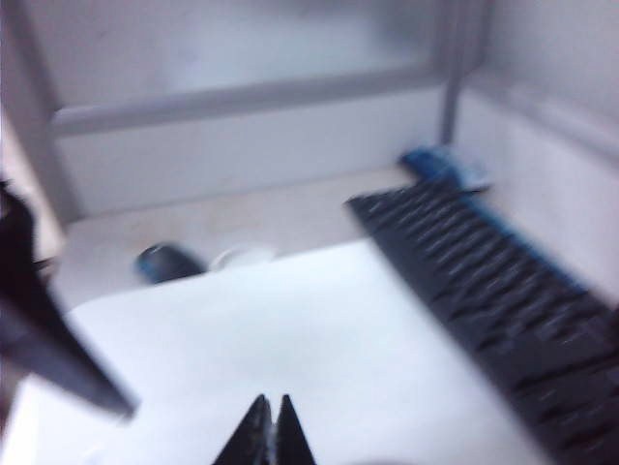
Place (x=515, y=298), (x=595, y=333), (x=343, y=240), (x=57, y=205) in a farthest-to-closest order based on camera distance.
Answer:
(x=57, y=205), (x=343, y=240), (x=515, y=298), (x=595, y=333)

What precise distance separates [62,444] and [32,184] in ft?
1.388

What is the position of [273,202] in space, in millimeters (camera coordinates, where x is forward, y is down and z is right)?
(673, -43, -64)

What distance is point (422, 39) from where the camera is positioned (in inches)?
26.58

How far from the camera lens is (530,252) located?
1.383 ft

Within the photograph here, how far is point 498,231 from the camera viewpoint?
453 mm

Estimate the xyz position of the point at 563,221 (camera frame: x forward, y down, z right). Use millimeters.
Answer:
(526, -11, 295)

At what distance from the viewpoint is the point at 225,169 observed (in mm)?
673

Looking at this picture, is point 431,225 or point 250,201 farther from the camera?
point 250,201

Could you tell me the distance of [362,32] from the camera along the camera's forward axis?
64.6cm

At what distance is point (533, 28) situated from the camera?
536mm

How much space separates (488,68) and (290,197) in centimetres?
34.2

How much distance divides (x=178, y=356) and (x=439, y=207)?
31.5 centimetres

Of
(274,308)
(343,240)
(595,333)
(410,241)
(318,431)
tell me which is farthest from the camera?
(343,240)

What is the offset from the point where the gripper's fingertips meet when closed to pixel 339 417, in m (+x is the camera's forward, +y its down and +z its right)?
(0.217, 0.094, 0.027)

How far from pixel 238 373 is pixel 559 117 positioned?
448 millimetres

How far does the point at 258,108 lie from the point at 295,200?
5.67 inches

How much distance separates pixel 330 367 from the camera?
1.143 feet

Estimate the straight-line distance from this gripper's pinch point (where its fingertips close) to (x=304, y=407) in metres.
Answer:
0.242

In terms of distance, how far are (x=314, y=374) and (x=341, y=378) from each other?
2.1 centimetres

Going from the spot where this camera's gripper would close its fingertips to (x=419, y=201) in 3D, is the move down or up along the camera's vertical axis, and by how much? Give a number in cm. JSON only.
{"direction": "up", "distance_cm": 7.1}

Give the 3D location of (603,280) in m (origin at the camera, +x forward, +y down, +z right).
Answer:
(0.482, 0.054, 0.314)

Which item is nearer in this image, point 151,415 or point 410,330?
point 151,415

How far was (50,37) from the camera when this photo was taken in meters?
0.551

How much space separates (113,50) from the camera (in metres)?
0.575

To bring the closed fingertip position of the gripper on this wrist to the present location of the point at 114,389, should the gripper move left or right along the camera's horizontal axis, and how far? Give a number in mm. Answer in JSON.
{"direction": "left", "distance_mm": 59}

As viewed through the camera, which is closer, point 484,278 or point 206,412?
point 206,412
